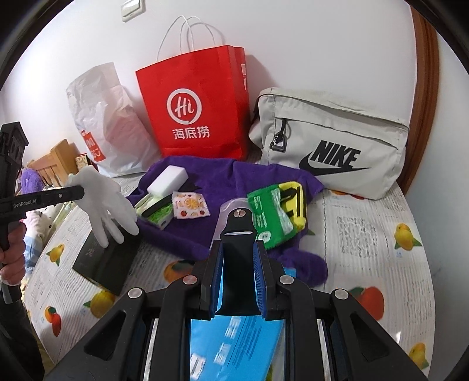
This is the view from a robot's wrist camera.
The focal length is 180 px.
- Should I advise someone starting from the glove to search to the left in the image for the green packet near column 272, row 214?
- No
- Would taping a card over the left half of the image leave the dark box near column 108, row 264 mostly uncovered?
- No
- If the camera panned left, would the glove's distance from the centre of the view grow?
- No
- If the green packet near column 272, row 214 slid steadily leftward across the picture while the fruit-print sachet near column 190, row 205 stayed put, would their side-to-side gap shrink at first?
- Yes
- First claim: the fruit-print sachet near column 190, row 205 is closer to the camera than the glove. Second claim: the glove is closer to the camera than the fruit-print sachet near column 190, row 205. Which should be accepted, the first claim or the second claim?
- The second claim
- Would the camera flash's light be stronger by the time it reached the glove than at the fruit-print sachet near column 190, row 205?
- Yes
